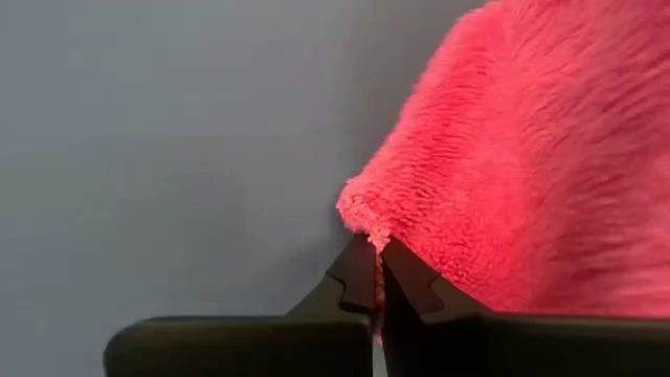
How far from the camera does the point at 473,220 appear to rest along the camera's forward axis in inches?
4.88

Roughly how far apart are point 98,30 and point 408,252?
0.406ft

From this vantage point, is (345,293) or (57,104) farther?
(57,104)

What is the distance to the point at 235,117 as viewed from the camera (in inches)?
4.73

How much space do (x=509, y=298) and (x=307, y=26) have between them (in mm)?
129

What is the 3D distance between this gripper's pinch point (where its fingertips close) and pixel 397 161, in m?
0.03

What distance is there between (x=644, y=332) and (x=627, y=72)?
0.12m

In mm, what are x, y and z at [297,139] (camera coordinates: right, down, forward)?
(-15, -19, 124)

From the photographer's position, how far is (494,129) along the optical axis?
0.13 metres

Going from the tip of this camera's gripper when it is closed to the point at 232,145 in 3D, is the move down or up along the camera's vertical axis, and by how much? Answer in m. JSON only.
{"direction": "up", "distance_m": 0.034}

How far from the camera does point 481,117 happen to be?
129mm

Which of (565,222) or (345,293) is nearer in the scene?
(345,293)

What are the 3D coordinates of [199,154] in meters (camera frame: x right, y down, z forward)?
(-0.047, -0.012, 0.115)

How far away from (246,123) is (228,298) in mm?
61

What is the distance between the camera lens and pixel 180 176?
113 millimetres

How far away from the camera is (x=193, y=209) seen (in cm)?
11.2

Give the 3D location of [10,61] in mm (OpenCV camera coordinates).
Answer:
(-102, -40, 104)

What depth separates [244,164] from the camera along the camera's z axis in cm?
11.8

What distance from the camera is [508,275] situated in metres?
0.12

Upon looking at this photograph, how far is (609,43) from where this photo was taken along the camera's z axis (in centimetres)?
12.0

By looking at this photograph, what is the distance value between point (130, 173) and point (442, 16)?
14.1cm

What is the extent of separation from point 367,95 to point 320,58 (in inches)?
0.93

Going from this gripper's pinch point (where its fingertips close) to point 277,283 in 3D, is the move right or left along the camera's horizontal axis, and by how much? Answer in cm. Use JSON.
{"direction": "left", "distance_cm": 3.1}

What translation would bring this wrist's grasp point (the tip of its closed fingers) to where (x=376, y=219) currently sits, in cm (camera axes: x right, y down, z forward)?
(0.2, -0.9, 0.5)
